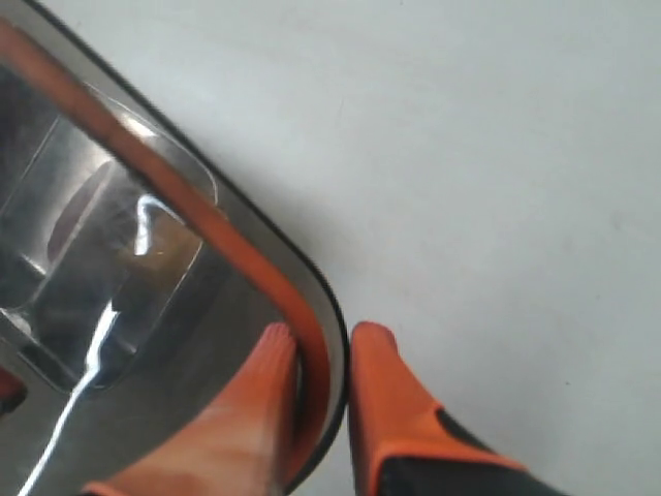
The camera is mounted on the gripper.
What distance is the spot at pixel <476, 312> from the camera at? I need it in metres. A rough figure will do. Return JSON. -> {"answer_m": 0.27}
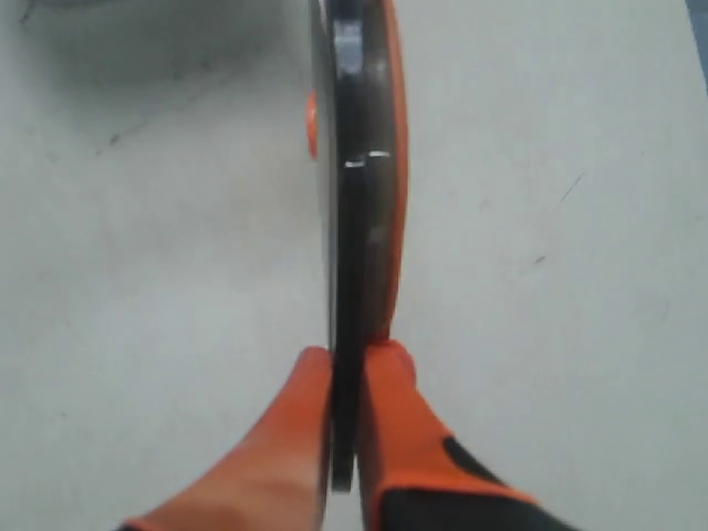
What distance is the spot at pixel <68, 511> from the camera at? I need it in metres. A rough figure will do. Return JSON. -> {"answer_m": 0.29}
